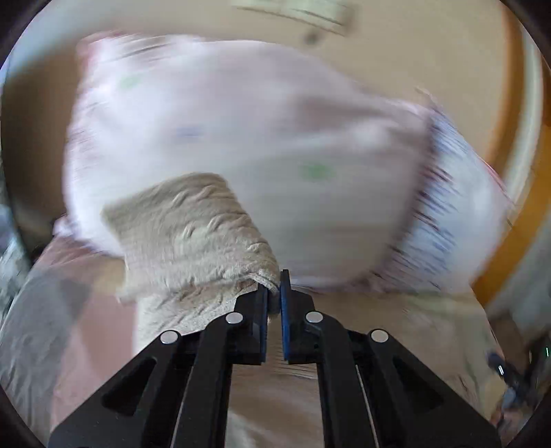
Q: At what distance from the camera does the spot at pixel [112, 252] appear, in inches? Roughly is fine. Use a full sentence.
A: The spot at pixel [112, 252] is at a depth of 9 inches.
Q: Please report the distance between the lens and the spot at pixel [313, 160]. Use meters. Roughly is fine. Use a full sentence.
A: Seen from the camera, the spot at pixel [313, 160] lies at a depth of 0.20 meters.
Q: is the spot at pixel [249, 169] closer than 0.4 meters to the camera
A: yes
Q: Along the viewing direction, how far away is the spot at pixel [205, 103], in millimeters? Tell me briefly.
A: The depth of the spot at pixel [205, 103] is 164 millimeters.
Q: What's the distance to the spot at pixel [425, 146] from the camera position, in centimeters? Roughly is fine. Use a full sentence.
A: Measured from the camera, the spot at pixel [425, 146] is 21 centimeters away.
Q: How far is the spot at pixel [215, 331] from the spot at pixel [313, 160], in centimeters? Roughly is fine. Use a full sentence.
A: Measured point to point, the spot at pixel [215, 331] and the spot at pixel [313, 160] are 18 centimeters apart.
